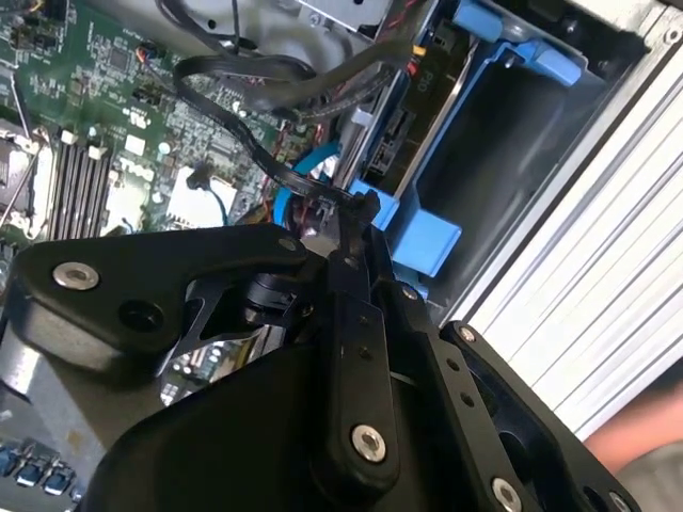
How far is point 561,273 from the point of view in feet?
1.14

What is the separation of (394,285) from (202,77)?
0.789 ft

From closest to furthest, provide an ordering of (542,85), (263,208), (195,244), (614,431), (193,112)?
(195,244) → (542,85) → (263,208) → (193,112) → (614,431)

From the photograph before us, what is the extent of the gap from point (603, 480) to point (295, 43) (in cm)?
28.8

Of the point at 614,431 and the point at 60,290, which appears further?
the point at 614,431

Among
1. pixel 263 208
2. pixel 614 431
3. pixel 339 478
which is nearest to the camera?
pixel 339 478

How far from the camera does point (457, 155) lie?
0.925ft

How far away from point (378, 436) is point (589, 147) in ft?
0.44

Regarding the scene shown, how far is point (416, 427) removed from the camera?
0.267 feet

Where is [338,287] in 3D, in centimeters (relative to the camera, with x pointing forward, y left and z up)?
(10.6, 0.0, -0.8)

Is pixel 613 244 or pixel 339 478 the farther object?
pixel 613 244

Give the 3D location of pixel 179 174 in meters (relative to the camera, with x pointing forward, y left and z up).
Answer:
(0.319, 0.121, 0.060)

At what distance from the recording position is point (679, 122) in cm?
28.7

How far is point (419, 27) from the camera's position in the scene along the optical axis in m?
0.15

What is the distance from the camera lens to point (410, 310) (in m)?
0.11

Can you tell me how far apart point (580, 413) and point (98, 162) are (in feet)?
1.62

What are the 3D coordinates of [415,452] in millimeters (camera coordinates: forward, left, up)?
(76, -14, -36)

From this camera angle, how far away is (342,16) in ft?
0.65

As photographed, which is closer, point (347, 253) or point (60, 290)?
point (60, 290)

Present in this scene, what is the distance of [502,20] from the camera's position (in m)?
0.14

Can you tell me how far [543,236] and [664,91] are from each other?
0.12 meters

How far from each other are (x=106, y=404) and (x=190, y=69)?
10.86 inches

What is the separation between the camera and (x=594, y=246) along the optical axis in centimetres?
33.5
